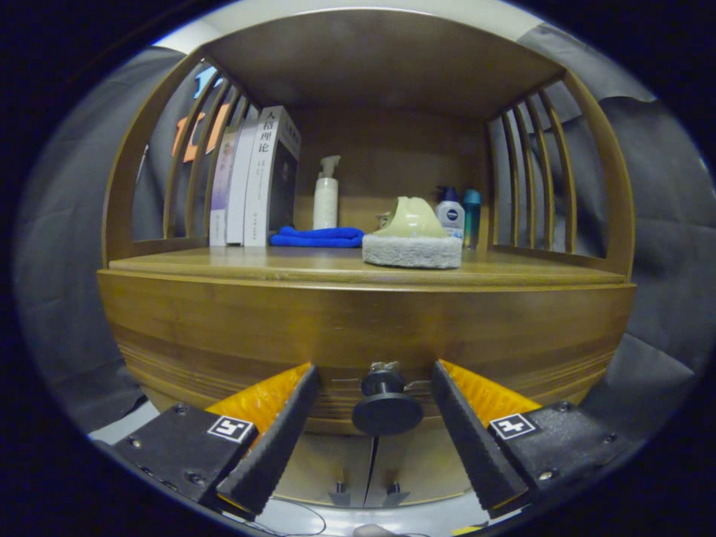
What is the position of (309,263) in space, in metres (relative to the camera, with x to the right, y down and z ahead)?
(-0.032, -0.004, 0.160)

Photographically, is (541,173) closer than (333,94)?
Yes

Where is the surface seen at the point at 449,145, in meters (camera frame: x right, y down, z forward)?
(0.197, -0.315, 0.441)

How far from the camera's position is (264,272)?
0.443 ft

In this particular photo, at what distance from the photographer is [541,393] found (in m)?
0.143

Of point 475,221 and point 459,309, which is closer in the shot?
point 459,309

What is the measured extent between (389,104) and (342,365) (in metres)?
0.565

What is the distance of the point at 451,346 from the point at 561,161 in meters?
0.341

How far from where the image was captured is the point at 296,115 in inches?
17.04

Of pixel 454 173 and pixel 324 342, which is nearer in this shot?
pixel 324 342

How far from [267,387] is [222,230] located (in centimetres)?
30.7

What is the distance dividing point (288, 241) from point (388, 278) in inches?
9.17

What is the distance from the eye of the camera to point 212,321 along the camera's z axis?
0.440ft

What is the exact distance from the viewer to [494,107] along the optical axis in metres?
0.334

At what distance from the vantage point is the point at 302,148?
0.448m

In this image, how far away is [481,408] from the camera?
0.080 metres

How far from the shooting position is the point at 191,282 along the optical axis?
129 millimetres

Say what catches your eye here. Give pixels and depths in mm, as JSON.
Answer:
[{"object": "white pump bottle", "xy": [326, 195], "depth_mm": 426}, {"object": "countertop stand upright books", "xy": [263, 174], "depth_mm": 311}, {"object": "folded blue cloth", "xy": [316, 236], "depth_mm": 339}]
